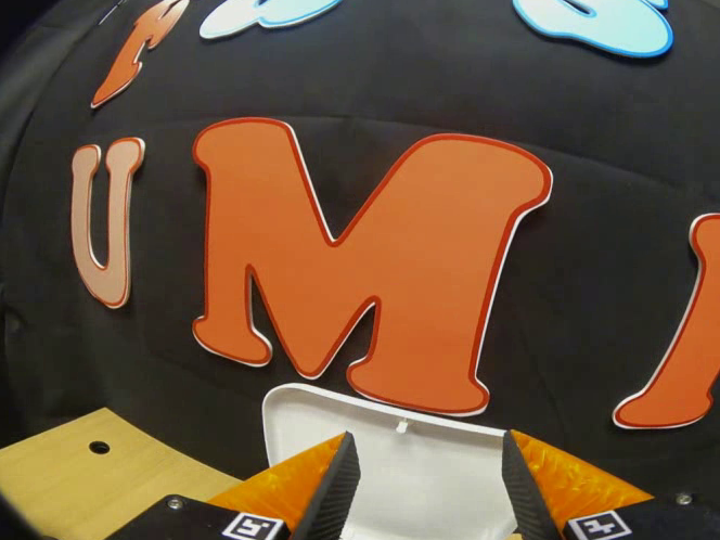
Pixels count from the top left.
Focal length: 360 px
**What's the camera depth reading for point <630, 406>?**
Approx. 0.258 m.

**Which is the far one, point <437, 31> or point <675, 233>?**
Point <437, 31>.

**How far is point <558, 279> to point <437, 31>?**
Approx. 0.284 m.

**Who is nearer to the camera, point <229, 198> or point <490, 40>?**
Point <490, 40>.

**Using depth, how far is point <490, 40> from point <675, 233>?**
Approx. 0.264 m.

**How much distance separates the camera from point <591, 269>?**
Approx. 0.247 m.

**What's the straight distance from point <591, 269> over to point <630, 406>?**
Approx. 0.189 m.

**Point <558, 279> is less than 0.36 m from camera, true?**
Yes.

